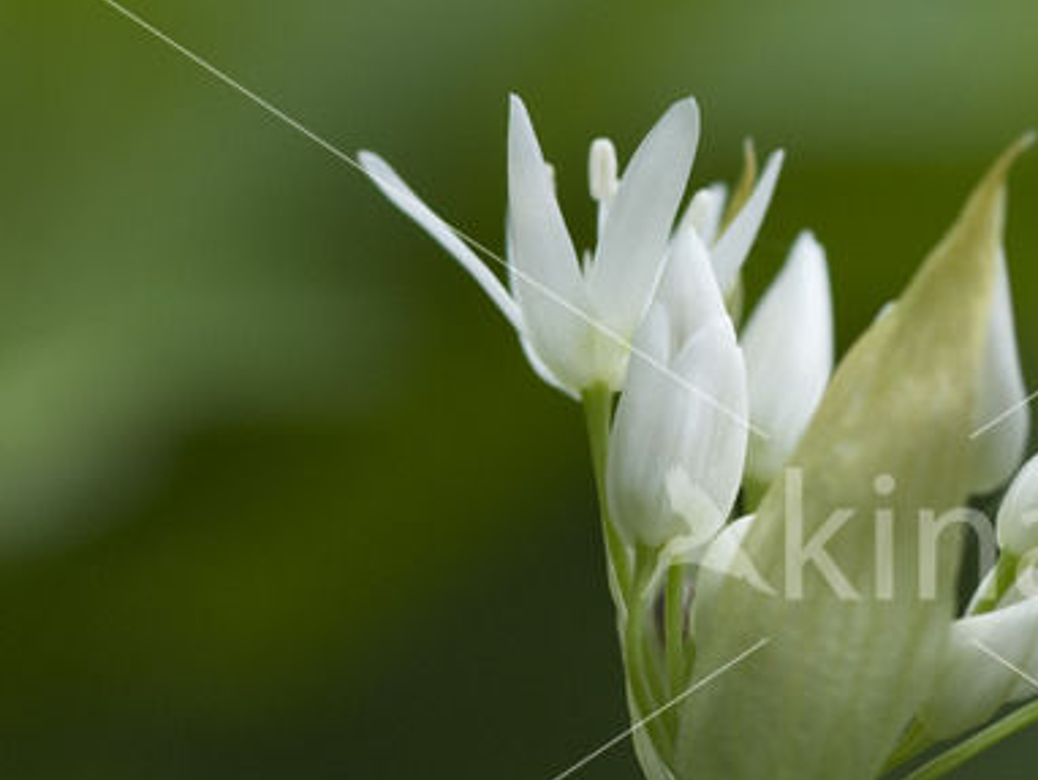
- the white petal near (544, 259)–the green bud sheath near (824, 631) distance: 17 millimetres
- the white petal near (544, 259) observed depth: 92 millimetres
